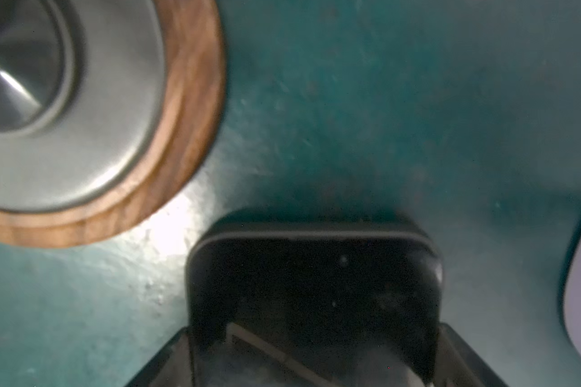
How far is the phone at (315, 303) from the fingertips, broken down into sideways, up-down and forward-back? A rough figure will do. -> Roughly 2mm to the right, 18mm up and 2mm back.
